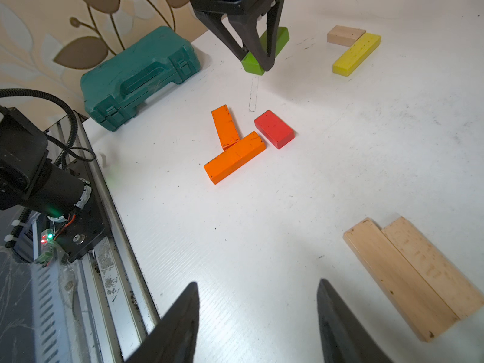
How far do I shift left or right to line up with the red block @ 277,131? Report lengths in millimeters. Right 33 mm.
How far do I shift left or right to line up with the green block @ 251,64? Report lengths in millimeters. Left 4 mm.
How far do I shift left or right to line up with the orange block @ 222,165? Report lengths in millimeters. Left 43 mm.
How far does the hand have to reach forward to get level with the orange block @ 222,165? Report lengths in millimeters. About 198 mm.
